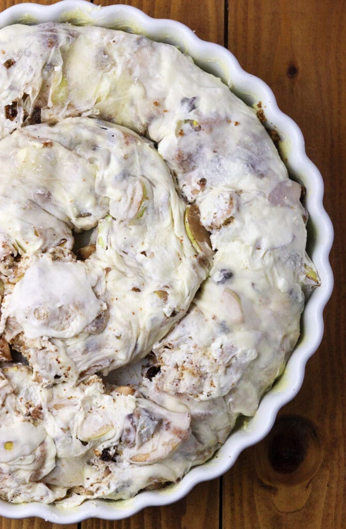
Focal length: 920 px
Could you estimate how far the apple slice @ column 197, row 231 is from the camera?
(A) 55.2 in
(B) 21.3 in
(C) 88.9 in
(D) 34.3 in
(B) 21.3 in
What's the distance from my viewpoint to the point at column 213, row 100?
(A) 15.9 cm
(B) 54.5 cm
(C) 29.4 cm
(B) 54.5 cm
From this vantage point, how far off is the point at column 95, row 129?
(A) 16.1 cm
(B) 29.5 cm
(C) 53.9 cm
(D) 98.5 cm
(C) 53.9 cm
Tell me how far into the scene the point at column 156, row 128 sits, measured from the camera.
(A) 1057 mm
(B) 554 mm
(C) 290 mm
(B) 554 mm
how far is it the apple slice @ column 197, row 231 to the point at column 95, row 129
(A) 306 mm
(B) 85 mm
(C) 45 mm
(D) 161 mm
(B) 85 mm
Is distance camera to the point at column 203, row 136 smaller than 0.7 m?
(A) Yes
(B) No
(A) Yes
